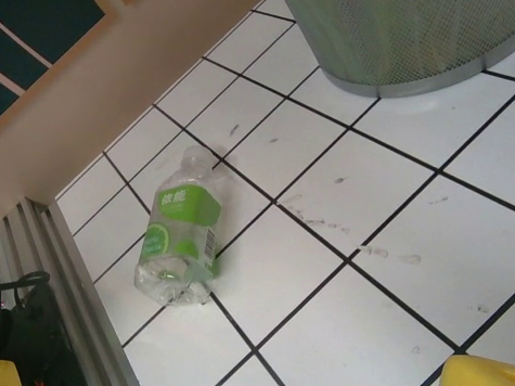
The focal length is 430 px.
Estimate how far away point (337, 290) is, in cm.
32.2
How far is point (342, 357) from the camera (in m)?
0.29
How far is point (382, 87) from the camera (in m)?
0.39
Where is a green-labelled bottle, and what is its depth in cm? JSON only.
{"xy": [180, 230], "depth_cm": 36.9}
